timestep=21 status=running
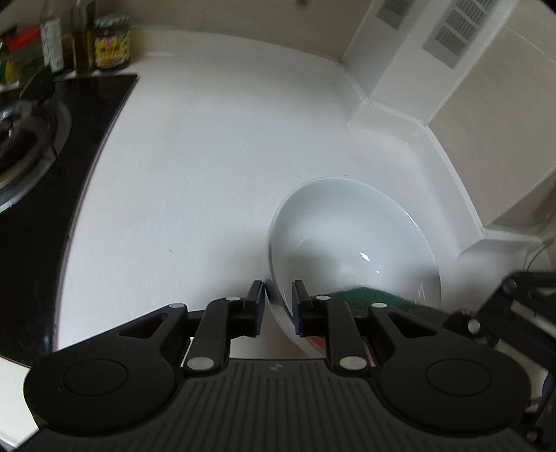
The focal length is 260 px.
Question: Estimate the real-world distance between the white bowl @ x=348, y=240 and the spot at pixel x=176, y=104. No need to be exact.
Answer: 26cm.

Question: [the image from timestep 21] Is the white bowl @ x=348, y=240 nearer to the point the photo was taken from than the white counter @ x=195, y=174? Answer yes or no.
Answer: Yes.

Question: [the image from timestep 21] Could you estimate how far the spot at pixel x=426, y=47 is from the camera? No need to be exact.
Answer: 24cm.

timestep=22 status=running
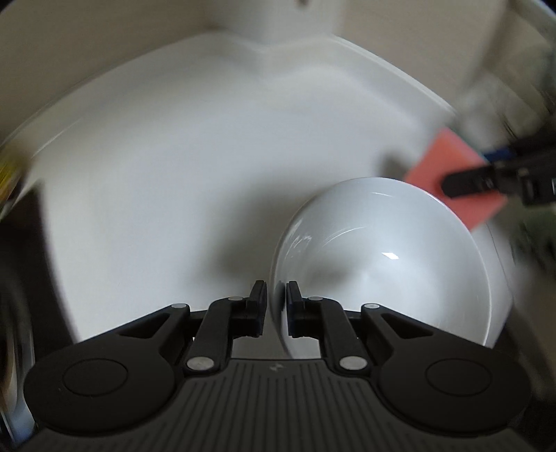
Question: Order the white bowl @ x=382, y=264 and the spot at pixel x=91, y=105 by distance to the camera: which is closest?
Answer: The white bowl @ x=382, y=264.

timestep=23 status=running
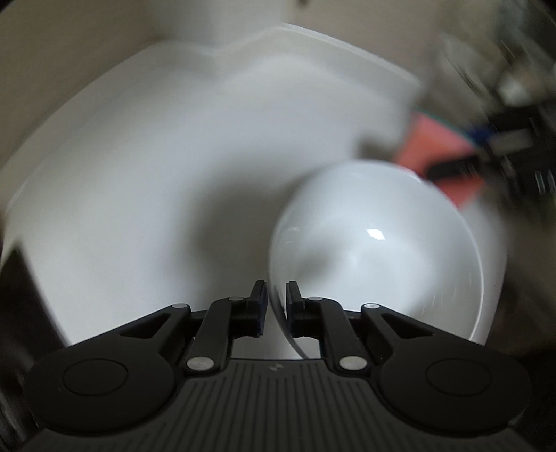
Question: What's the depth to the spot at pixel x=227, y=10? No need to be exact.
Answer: 30cm.

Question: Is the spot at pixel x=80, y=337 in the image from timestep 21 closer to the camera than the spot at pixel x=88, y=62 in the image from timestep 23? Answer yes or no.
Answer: Yes.

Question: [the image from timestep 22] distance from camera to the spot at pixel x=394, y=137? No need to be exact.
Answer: 30cm.

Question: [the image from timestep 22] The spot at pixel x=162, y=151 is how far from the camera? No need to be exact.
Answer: 25cm.

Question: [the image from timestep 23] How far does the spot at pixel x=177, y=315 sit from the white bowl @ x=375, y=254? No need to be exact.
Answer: 17cm.

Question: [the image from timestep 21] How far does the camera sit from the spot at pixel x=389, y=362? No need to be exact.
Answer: 6cm.

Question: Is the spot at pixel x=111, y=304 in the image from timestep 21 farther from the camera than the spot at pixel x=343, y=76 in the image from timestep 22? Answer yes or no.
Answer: No.

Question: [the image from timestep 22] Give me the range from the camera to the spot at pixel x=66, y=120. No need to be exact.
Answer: 25cm.

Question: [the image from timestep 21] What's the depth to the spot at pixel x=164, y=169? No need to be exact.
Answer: 24cm.

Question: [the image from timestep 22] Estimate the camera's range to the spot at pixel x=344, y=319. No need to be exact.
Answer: 8cm.

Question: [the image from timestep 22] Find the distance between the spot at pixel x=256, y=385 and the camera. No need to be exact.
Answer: 5cm.

